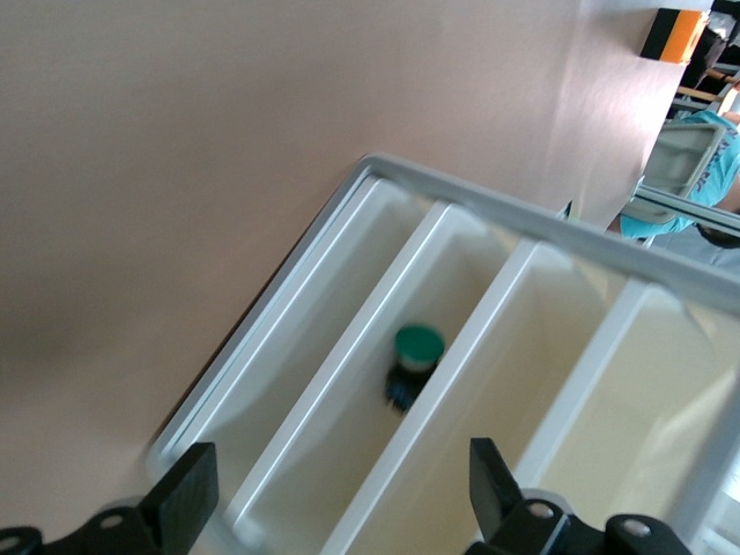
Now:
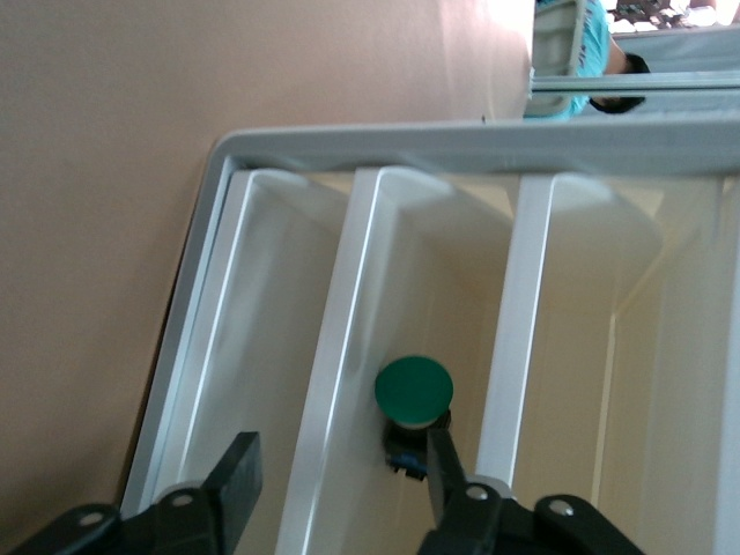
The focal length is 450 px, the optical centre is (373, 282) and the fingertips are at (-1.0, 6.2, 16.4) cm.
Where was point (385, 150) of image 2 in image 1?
[462, 197]
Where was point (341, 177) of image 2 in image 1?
[428, 202]
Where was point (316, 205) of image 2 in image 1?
[406, 213]
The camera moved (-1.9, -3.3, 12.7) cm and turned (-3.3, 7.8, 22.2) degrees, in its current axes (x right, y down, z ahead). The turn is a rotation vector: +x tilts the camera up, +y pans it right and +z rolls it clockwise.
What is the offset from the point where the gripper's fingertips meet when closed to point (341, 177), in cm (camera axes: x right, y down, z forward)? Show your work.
In image 1: (428, 202)
Lens distortion: small, but the point shifts too little to triangulate reliably
Depth by eye ≈ 21.1 cm
Right of the camera = (x − centre x) × depth ÷ focal length = (341 − 373) × 21.1 ÷ 450 = -1.5 cm
Down from the camera = (y − centre y) × depth ÷ focal length = (177 − 282) × 21.1 ÷ 450 = -4.9 cm
From the fingertips = (right, down, depth) − fingertips = (-1.5, -4.9, 21.1) − (-1.0, 6.2, 16.4) = (-0.5, -11.1, 4.7) cm
Between the fingers? no
